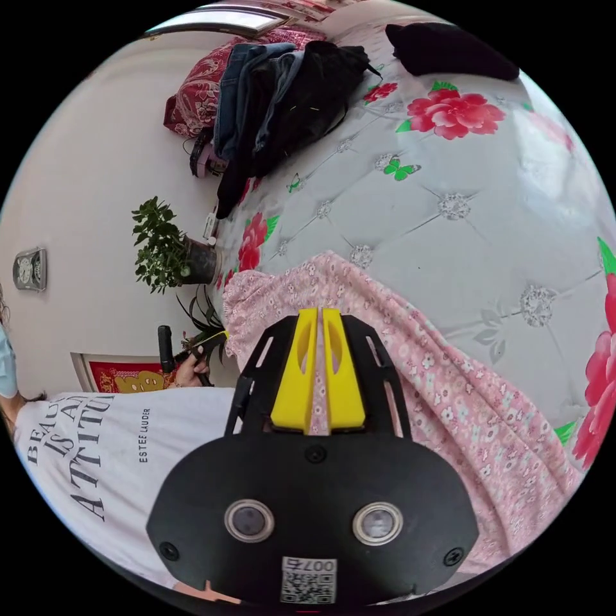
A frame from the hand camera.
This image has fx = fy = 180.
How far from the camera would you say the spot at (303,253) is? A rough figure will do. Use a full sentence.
In this image, the depth of the spot at (303,253) is roughly 11 inches.
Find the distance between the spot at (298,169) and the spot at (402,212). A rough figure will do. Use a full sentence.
The vector from the spot at (298,169) to the spot at (402,212) has a length of 11 inches.
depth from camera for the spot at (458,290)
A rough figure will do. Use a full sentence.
From the lens, the spot at (458,290) is about 5 inches away.
